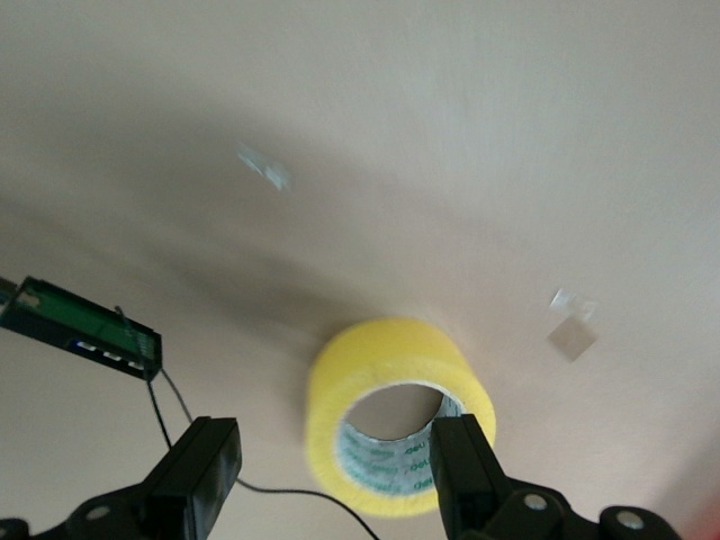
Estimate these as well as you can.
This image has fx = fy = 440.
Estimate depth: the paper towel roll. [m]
I'd need a view that shows the paper towel roll, and this one doesn't.
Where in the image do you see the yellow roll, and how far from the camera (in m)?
(398, 414), 0.302 m
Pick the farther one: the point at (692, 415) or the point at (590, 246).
The point at (692, 415)
